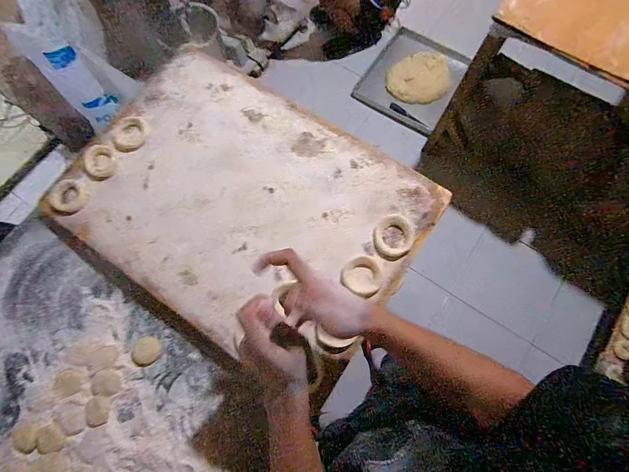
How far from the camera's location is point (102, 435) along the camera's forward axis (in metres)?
0.466

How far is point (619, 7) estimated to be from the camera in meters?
1.032

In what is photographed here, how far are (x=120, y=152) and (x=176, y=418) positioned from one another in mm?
478

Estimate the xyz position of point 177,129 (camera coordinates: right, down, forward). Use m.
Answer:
(-0.259, -0.201, 0.602)

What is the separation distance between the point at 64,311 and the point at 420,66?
1.903 metres

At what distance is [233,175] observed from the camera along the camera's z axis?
0.572 meters

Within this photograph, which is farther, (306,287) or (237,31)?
(237,31)

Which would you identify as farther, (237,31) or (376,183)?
(237,31)

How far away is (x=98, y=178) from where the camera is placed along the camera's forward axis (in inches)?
22.52

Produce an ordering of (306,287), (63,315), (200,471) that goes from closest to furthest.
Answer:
(306,287) → (200,471) → (63,315)

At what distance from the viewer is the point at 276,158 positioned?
1.880 ft

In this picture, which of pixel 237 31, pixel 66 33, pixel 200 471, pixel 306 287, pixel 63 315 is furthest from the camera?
pixel 237 31

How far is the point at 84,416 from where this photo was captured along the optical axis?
475 millimetres

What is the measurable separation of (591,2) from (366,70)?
95.7 cm

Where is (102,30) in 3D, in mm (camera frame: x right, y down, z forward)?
(-1000, -969, 1518)

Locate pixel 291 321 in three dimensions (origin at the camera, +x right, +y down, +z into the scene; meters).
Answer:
(-0.025, 0.093, 0.335)

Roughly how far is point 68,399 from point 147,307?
17.5cm

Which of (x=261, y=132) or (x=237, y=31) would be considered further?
(x=237, y=31)

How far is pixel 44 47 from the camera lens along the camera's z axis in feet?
3.997

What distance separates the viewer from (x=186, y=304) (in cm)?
49.5

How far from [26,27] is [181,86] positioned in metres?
1.052

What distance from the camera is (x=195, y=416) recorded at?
0.479m

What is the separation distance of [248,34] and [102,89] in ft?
2.703
